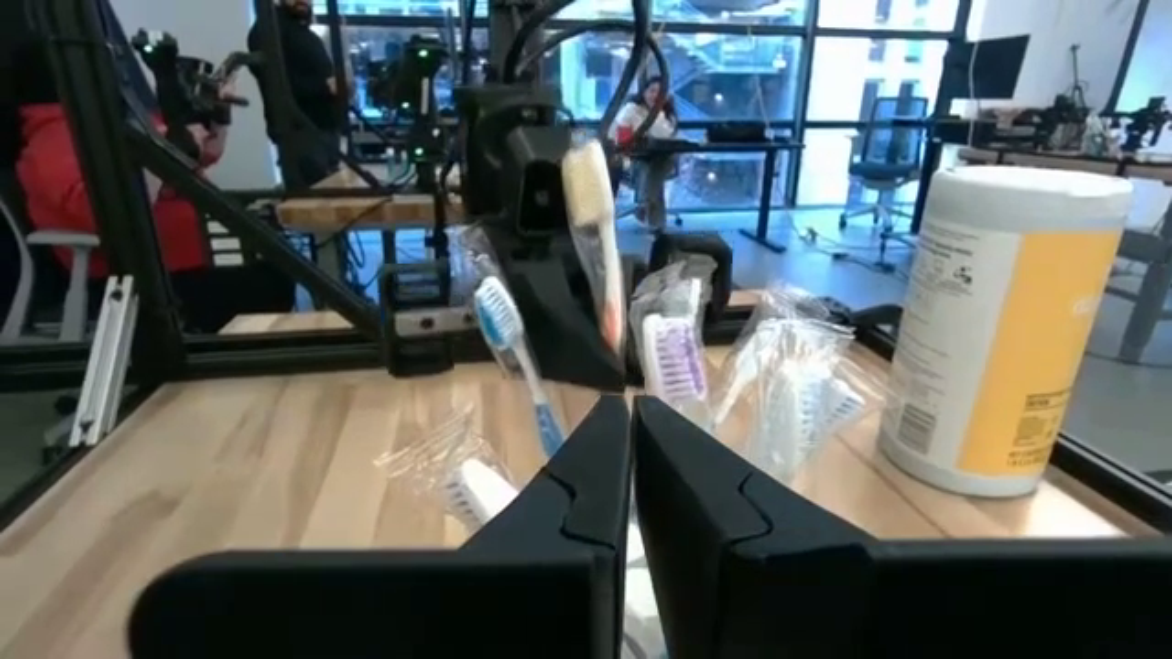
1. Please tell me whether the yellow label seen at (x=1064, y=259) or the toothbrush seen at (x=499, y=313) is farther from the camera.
The yellow label is more distant.
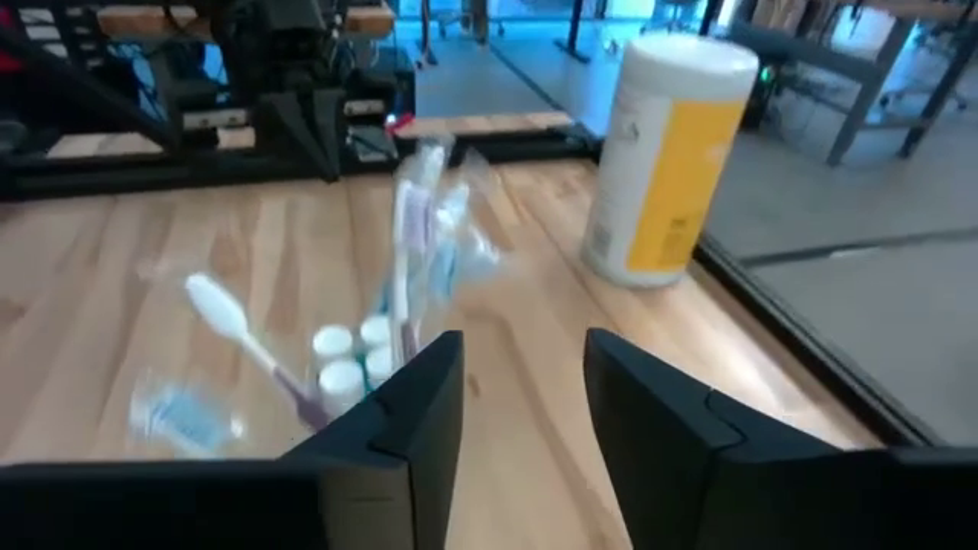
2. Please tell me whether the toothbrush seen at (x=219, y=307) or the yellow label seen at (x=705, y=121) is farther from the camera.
The yellow label is more distant.
